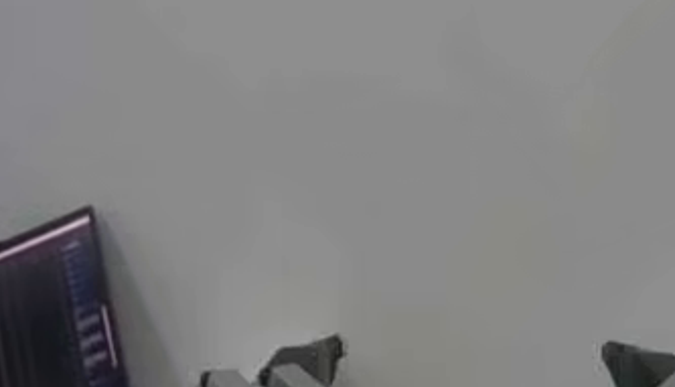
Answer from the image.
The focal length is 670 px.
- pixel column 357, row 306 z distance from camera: 733 mm
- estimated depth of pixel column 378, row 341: 731 mm
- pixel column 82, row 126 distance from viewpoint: 808 mm
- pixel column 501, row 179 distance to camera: 660 mm
